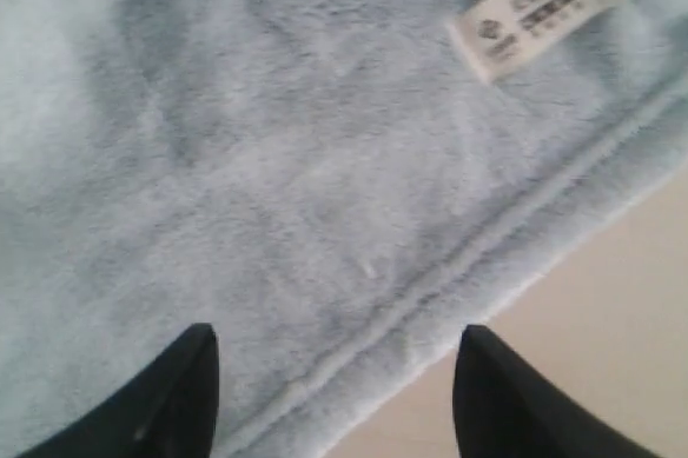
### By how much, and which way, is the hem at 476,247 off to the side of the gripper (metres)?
right by 0.041 m

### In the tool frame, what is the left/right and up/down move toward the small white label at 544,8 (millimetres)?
right by 57 mm, up by 69 mm

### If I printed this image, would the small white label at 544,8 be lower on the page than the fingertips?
no

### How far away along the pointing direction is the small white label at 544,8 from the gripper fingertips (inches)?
2.7 in

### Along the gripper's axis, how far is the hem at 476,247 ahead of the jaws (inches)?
2.3 in

